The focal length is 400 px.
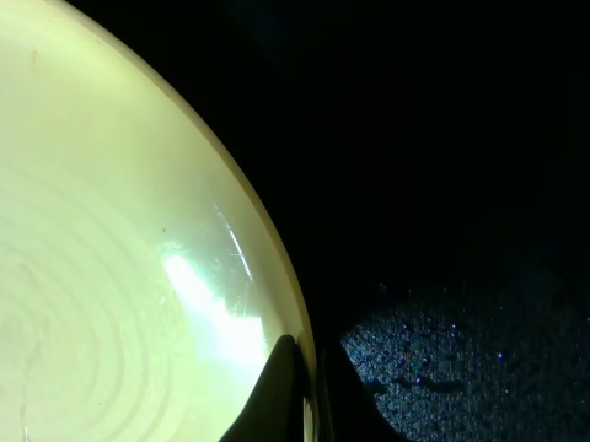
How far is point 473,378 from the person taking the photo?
0.10 meters

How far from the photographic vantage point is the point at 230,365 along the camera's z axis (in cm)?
10.2

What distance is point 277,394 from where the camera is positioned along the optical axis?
6.6 cm

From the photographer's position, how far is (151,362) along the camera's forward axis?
0.344ft

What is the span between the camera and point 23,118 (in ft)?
0.30

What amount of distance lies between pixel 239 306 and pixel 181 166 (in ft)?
0.12

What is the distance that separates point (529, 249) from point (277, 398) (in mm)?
65

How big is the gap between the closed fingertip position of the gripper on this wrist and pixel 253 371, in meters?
0.01

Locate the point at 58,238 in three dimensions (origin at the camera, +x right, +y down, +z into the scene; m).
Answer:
(-0.059, 0.004, 0.099)

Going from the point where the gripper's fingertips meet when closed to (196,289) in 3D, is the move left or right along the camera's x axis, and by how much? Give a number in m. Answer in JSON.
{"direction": "left", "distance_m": 0.024}

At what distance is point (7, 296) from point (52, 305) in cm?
1.3

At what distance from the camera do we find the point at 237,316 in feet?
0.32

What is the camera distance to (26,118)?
92 millimetres

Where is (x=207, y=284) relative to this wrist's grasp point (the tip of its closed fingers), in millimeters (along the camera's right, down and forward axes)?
(-21, -19, 1)

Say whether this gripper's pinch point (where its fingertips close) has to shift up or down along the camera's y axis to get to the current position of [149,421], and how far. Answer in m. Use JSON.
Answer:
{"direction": "down", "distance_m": 0.021}

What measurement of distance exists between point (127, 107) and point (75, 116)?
1.3cm

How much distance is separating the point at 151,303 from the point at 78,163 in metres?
0.04

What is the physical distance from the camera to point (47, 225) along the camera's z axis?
9.9cm

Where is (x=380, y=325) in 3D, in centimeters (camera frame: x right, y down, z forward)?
(2.1, 2.6, 9.9)

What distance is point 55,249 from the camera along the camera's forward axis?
10.0 centimetres

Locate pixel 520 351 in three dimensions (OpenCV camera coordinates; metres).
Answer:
(0.055, 0.032, 0.097)
